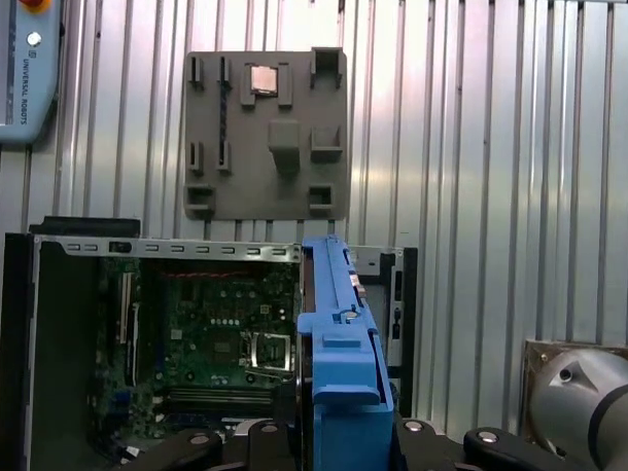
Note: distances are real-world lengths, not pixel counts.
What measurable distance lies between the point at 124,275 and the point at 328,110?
0.33 metres

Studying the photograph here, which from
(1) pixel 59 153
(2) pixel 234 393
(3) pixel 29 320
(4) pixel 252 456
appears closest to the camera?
(4) pixel 252 456

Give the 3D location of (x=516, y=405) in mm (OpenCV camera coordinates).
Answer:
(264, 222, 527)

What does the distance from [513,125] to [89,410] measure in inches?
25.41

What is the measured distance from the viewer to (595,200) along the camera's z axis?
21.39 inches

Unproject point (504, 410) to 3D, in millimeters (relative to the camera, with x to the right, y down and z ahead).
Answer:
(249, 229, 528)

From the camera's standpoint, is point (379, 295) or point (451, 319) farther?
point (451, 319)

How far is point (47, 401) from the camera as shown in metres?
0.38

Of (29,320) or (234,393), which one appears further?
(234,393)

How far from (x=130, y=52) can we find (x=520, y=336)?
0.64m

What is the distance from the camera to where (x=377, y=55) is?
54.5 centimetres

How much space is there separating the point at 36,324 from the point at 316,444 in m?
0.35

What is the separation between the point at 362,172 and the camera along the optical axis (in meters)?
0.54

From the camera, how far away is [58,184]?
52.6 centimetres

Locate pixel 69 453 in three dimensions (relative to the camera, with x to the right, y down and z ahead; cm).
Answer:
(-26.2, 23.4, 42.5)

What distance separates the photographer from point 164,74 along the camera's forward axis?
0.54m

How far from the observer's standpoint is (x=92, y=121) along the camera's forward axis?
53.0 centimetres

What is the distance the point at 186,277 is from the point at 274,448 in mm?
430

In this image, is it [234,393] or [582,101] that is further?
[582,101]

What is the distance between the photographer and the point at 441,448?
0.10 meters

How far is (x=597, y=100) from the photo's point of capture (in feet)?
1.80

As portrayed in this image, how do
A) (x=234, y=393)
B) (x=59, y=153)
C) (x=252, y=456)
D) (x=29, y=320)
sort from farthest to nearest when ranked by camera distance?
(x=59, y=153) → (x=234, y=393) → (x=29, y=320) → (x=252, y=456)

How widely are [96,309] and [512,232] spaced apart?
21.17 inches
